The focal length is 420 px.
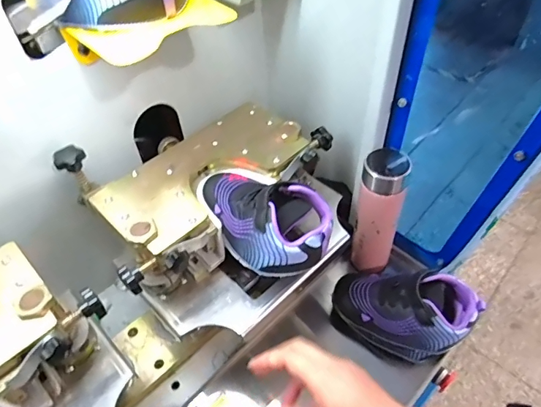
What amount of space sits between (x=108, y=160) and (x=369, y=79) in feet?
1.225

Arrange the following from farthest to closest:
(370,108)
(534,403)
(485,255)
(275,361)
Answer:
1. (485,255)
2. (534,403)
3. (370,108)
4. (275,361)

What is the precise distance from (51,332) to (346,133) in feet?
1.535

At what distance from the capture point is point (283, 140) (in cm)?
60.4

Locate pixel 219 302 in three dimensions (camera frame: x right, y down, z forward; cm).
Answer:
(-6.5, 12.8, 54.4)

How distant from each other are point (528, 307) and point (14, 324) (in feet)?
5.582

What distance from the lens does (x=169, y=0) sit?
42.7cm

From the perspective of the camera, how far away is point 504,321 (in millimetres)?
1535

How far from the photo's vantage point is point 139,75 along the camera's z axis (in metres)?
0.555

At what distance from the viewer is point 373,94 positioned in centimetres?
56.2

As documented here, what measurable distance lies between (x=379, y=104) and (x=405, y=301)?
0.275 m

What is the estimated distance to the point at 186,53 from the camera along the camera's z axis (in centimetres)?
58.5

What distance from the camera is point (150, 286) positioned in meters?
0.538

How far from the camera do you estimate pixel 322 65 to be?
62.0 cm

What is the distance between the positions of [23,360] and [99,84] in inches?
12.60

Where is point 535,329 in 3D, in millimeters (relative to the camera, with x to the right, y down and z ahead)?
(951, 450, 1516)

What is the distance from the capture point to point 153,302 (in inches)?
21.82

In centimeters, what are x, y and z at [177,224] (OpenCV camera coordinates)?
(-11.2, 2.5, 50.6)

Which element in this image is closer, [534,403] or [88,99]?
[88,99]

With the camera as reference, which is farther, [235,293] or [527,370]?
[527,370]

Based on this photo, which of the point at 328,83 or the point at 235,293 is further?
the point at 328,83

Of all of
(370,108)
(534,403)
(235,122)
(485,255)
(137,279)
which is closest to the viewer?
(137,279)

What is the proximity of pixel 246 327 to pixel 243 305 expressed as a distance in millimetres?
27
